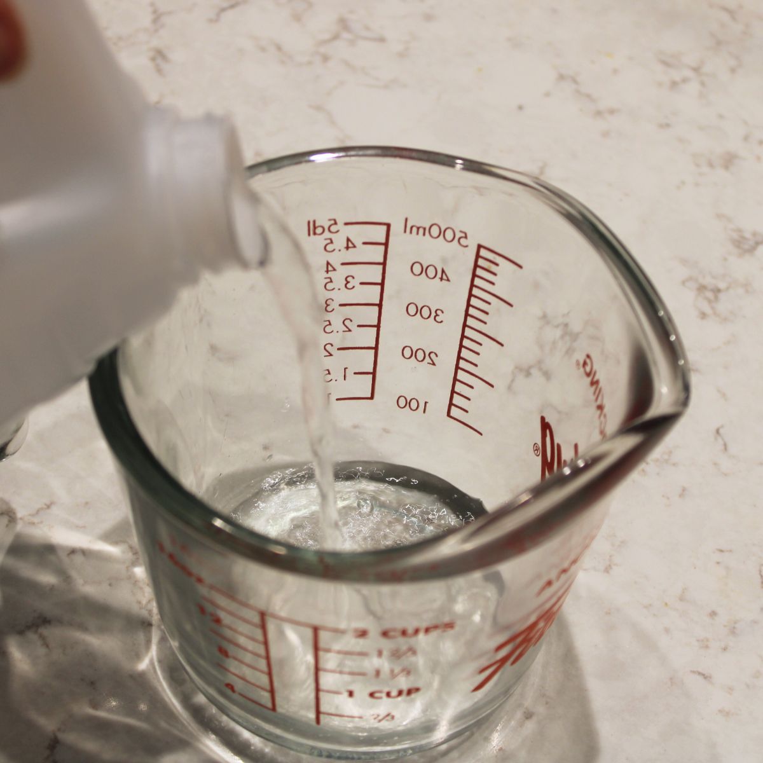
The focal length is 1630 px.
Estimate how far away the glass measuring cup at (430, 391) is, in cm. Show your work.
Edges: (543, 181), (221, 711)
Physical span ≈ 13.3 cm
Span in pixels = √((543 - 221)² + (711 - 181)²) = 620 px
Depth = focal length × physical span / span in pixels = 1630 × 13.3 / 620 = 35.0 cm
